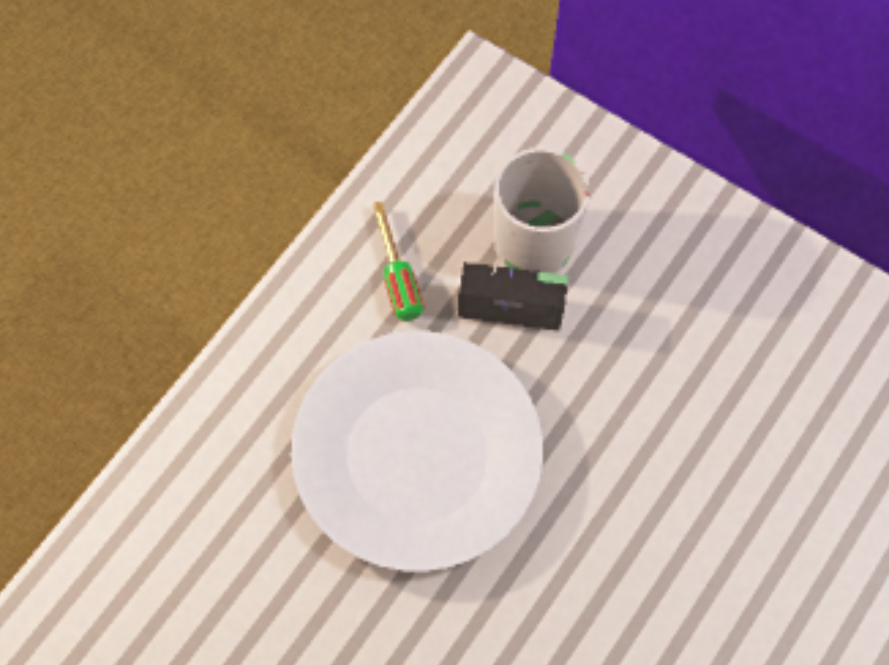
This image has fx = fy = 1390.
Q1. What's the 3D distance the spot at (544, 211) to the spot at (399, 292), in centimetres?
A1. 13.7

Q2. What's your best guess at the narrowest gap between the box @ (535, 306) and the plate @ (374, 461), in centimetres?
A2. 2.4

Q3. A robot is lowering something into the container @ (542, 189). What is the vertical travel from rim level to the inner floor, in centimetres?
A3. 8.0

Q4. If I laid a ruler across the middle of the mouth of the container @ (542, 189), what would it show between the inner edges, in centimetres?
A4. 6.3

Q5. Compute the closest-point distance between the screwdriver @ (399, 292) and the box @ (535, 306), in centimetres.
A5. 2.5

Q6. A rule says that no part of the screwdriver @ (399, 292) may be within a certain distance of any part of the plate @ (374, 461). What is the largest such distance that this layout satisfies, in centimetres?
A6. 1.5

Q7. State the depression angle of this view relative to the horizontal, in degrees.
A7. 67

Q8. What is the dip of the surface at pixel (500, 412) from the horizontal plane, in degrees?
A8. 24

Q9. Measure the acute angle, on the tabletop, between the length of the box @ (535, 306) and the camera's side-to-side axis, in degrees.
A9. 8

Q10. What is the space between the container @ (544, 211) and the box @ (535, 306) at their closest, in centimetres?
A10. 1.2

